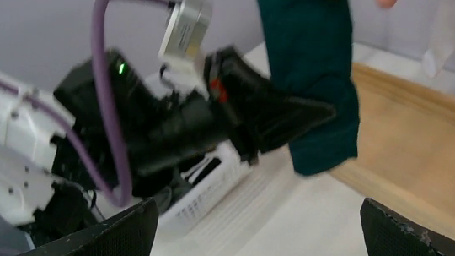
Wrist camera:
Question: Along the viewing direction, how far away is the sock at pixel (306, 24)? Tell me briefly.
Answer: 0.29 metres, roughly.

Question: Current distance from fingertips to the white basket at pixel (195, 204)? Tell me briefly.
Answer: 0.38 metres, roughly.

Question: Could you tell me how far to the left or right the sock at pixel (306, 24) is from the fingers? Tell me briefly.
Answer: 0.04 metres to the right or so.

